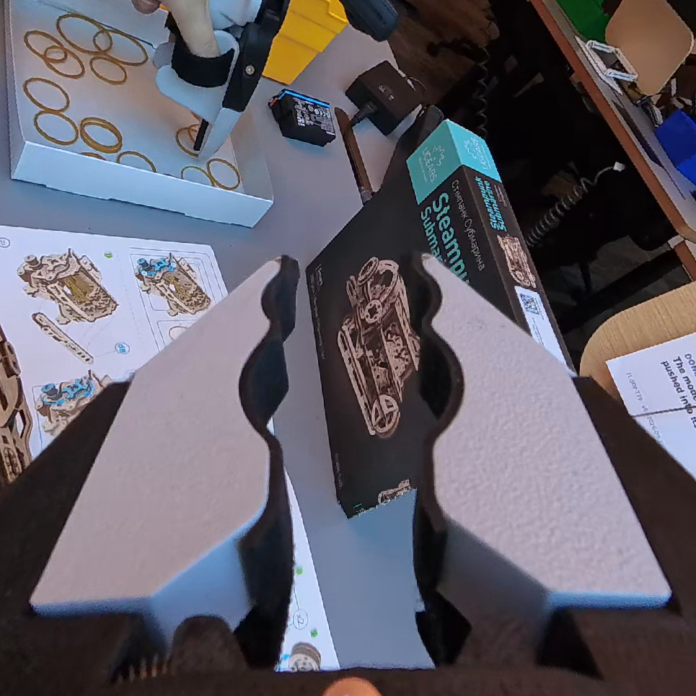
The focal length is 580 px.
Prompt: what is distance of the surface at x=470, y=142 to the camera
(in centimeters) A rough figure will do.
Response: About 35 centimeters from the camera.

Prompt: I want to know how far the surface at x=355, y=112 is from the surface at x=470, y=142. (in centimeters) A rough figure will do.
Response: 30 centimeters

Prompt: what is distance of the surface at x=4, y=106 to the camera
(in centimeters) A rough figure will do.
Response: It's 37 centimeters away.

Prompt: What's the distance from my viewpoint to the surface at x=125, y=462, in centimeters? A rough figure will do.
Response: Around 8 centimeters.

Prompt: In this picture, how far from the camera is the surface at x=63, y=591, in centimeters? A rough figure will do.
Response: It's about 7 centimeters away.

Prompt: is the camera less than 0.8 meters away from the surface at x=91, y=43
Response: yes

